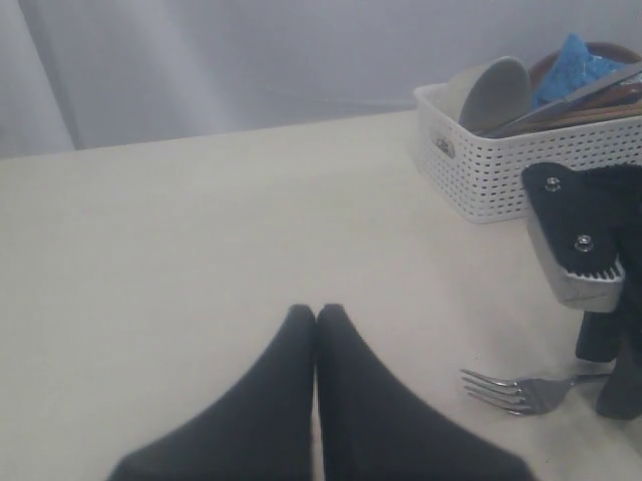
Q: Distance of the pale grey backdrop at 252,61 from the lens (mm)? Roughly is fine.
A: It's roughly 710 mm from the lens.
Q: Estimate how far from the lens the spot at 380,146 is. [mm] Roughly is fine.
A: The depth is 622 mm.
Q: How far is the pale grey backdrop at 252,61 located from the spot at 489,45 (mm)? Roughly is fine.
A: It's about 344 mm.
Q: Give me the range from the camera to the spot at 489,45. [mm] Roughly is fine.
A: The depth is 724 mm.
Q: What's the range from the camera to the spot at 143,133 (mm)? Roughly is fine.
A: It's roughly 760 mm from the lens.
